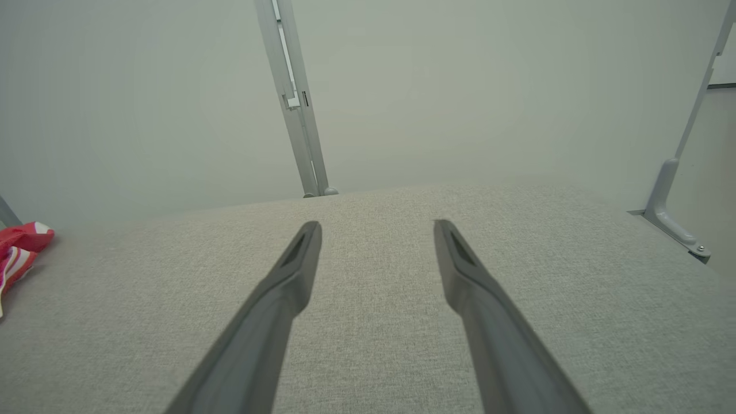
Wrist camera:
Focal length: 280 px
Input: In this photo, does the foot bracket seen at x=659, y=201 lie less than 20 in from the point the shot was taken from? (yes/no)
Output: No.
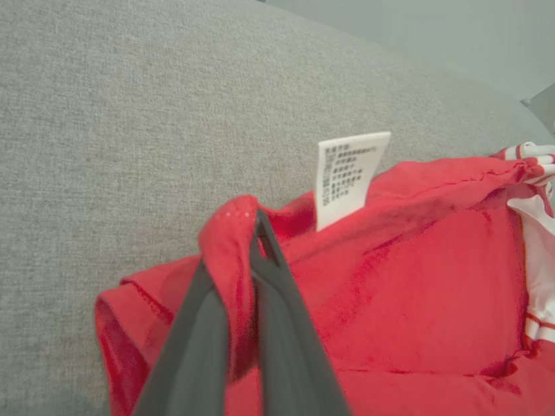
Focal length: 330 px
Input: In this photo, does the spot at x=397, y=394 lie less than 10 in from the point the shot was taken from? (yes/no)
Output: Yes.
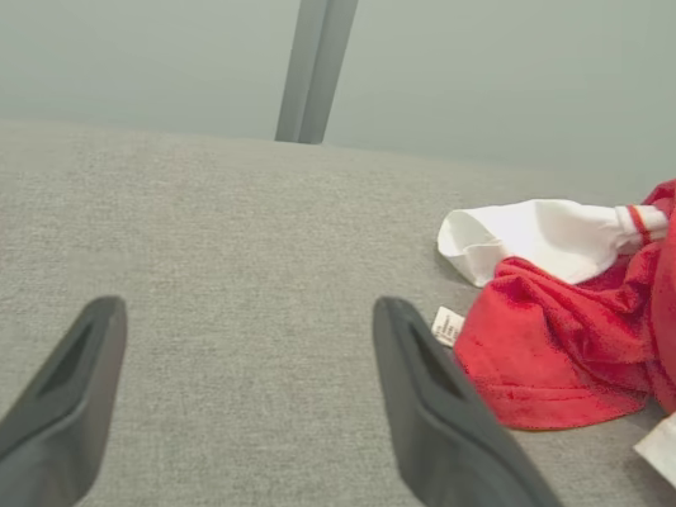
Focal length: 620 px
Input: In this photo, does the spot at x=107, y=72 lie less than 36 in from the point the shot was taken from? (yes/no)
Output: Yes.
